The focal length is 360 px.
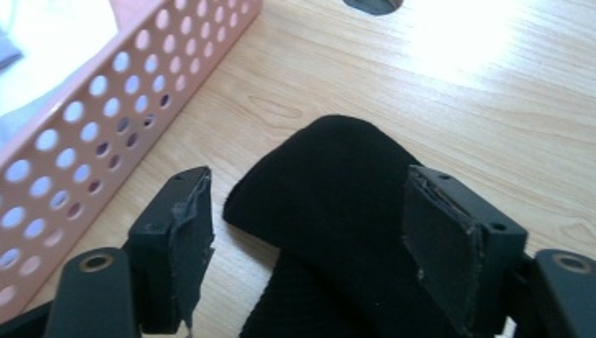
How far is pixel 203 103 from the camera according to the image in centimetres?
22.7

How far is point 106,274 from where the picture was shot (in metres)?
0.060

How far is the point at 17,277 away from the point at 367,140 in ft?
0.607

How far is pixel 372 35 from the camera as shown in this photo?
0.858 feet

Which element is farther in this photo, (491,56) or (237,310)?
(491,56)

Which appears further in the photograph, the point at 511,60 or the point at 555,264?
the point at 511,60

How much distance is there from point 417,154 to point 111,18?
0.750 ft

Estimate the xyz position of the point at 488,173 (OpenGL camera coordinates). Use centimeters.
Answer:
(11.2, -0.3, -21.8)

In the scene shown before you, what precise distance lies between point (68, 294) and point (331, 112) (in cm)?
19.3

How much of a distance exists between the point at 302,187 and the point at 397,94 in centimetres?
10.0

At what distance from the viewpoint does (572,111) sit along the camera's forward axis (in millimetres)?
242

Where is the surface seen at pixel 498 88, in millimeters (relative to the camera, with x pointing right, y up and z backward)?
(134, 54, -247)

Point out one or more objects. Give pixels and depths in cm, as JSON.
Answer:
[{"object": "black cloth", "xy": [341, 221], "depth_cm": 18.4}]

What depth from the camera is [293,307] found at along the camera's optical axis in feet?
0.542

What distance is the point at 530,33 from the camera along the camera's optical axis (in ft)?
0.890

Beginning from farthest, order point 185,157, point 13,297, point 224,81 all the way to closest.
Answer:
point 224,81, point 185,157, point 13,297

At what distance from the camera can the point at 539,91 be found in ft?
0.812

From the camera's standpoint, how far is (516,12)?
0.280 metres
